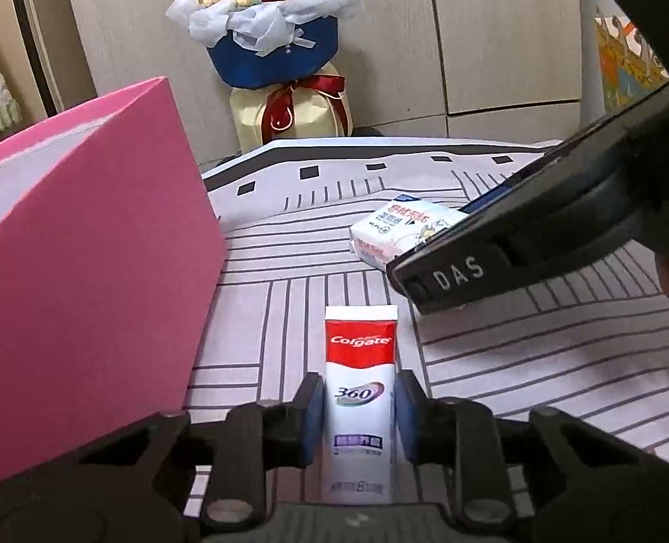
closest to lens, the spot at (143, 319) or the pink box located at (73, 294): the pink box located at (73, 294)
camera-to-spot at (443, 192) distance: 292mm
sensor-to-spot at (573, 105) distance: 871mm
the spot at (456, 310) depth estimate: 191mm
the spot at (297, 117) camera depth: 645mm
